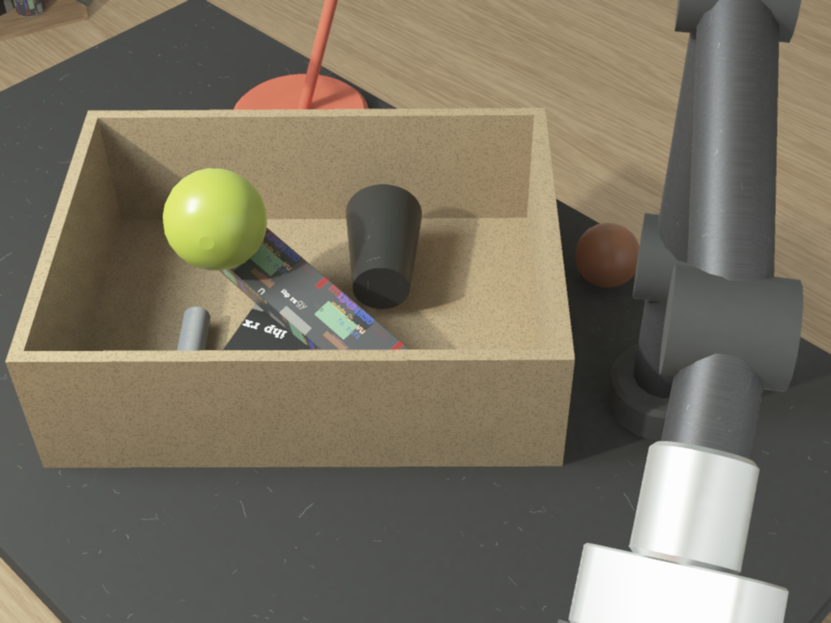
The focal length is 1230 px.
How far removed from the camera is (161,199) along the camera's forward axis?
3.730 ft

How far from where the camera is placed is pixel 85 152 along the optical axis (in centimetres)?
103.8

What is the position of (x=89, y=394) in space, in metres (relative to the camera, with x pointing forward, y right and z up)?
(0.891, -0.236, -0.060)

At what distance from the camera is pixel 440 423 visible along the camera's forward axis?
2.992ft

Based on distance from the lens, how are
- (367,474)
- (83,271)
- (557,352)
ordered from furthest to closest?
(83,271) > (367,474) > (557,352)

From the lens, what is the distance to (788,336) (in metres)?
0.639

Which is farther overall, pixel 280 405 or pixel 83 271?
pixel 83 271

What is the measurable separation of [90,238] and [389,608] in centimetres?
41.9

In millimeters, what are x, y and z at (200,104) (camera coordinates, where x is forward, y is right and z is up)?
(1291, -226, 217)

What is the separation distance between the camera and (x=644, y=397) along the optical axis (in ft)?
3.113

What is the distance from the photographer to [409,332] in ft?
3.433

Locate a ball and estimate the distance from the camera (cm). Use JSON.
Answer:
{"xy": [607, 255], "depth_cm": 104.7}

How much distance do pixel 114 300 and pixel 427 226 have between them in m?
0.290

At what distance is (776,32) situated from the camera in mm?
702

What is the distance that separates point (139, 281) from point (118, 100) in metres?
0.289

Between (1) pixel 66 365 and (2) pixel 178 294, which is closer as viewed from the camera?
(1) pixel 66 365

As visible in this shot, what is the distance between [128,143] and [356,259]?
0.236 meters

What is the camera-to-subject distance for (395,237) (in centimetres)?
104.3
